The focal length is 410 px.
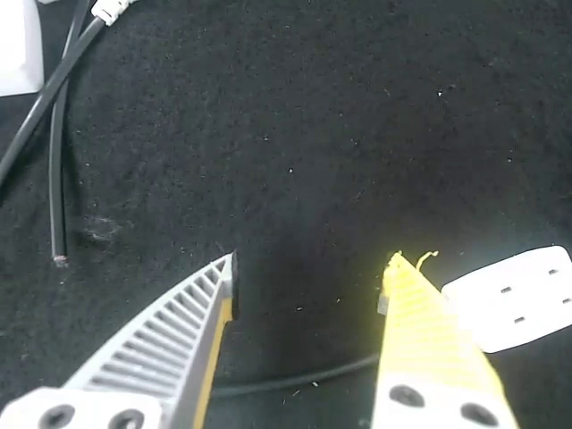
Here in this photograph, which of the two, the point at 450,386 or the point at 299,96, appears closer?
the point at 450,386

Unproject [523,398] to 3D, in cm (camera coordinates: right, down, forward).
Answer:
(10.0, 7.7, 16.4)

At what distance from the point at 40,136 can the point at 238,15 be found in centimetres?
10.2

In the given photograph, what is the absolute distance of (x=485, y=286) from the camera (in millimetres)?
155

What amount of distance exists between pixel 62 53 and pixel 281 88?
0.310 ft

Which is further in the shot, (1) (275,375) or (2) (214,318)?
(1) (275,375)

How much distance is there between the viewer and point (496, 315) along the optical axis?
153 mm

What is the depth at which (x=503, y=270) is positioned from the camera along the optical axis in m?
0.157

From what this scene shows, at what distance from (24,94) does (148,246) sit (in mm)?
80

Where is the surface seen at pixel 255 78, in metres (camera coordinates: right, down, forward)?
(-0.009, -0.059, 0.185)

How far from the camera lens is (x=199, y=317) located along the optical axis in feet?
0.337

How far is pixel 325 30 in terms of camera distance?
7.72 inches

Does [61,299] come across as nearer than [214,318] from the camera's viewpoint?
No

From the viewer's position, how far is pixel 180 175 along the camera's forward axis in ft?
0.556

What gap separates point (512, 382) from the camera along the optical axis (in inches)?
6.51

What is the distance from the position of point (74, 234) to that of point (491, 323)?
0.162 m

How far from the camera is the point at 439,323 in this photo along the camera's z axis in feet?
0.305

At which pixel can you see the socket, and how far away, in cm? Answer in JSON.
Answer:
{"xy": [522, 296], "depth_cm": 15.5}
